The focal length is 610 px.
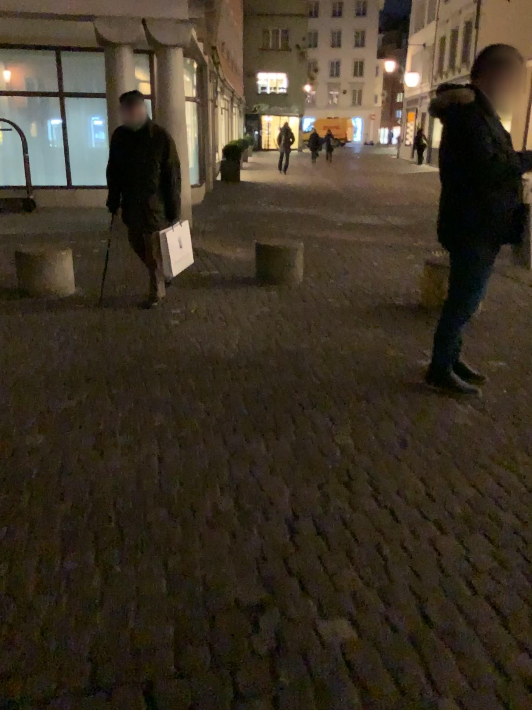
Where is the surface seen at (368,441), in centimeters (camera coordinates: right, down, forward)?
(47, 40, 284)

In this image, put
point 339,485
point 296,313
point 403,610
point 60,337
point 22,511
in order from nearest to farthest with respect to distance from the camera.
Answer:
point 403,610 < point 22,511 < point 339,485 < point 60,337 < point 296,313

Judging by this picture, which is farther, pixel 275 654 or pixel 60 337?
pixel 60 337

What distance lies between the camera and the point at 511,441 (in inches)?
112

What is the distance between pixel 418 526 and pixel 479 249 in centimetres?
157

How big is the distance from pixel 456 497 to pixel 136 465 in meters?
1.31

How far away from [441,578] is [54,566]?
4.04ft

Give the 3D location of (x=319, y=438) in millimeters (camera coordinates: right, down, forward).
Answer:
(248, 390, 2857)

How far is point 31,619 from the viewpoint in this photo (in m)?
1.77

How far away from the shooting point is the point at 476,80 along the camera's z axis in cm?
305

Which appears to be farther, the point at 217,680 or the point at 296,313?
the point at 296,313

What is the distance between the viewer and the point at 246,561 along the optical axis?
202cm

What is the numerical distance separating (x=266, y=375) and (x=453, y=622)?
206 cm

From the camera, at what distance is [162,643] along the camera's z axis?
1.69 metres

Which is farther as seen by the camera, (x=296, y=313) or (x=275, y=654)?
(x=296, y=313)

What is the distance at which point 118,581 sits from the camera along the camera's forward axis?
193 centimetres

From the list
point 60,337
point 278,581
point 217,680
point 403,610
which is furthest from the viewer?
point 60,337

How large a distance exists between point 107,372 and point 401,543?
86.3 inches

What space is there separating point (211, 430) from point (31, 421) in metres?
0.91

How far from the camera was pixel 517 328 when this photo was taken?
4.52 m

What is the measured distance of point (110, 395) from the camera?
3.35 metres

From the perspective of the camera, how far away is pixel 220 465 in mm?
2622

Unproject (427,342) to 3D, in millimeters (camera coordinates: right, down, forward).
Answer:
(1132, -85, 4306)
